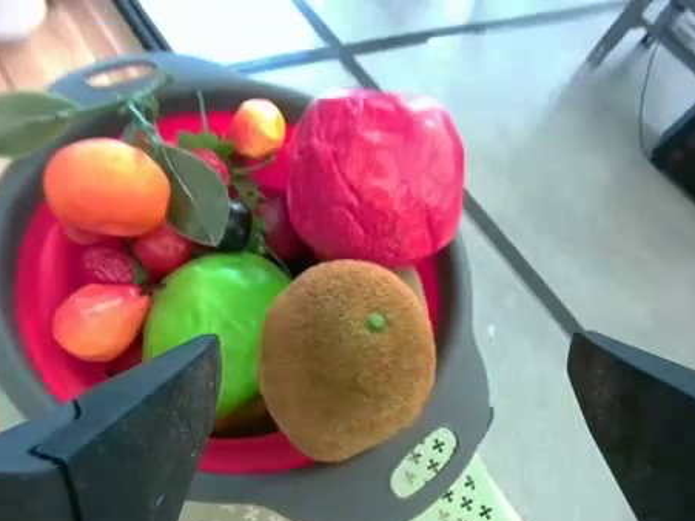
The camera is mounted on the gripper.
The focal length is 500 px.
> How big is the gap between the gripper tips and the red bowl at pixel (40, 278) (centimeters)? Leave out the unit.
16.5
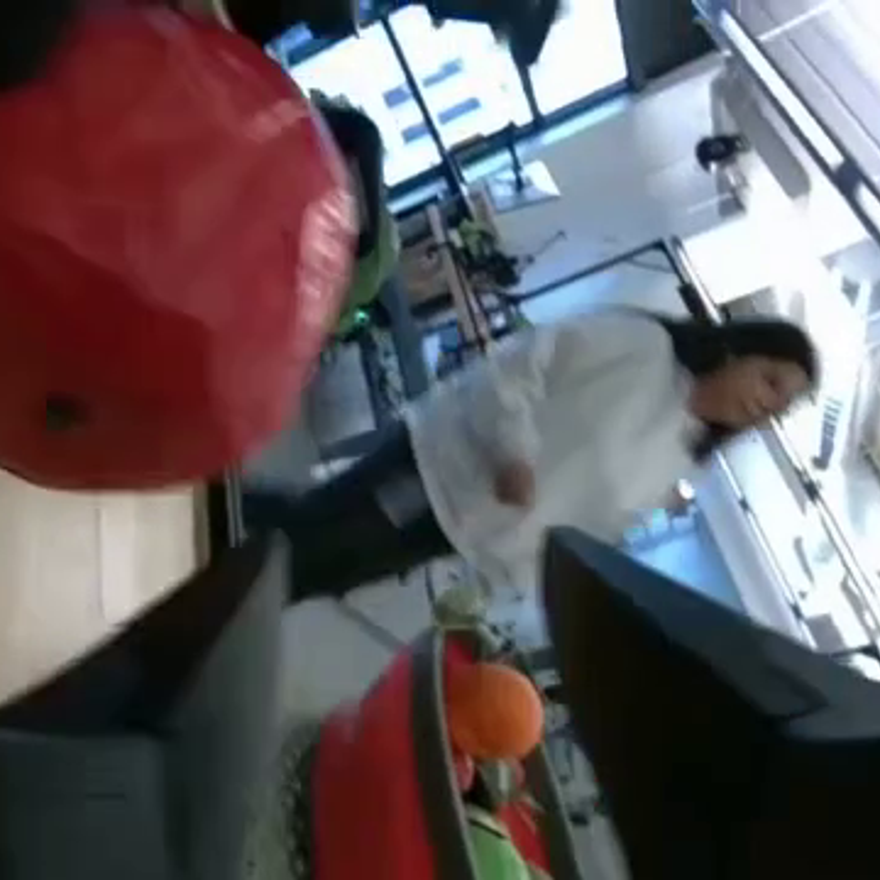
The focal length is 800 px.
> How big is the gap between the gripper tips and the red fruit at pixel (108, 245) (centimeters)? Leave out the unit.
6.2
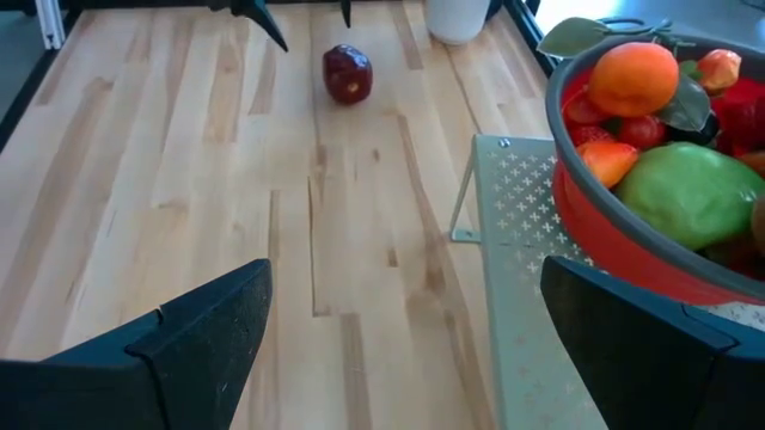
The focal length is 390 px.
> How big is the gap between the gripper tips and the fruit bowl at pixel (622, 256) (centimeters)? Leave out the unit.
16.2
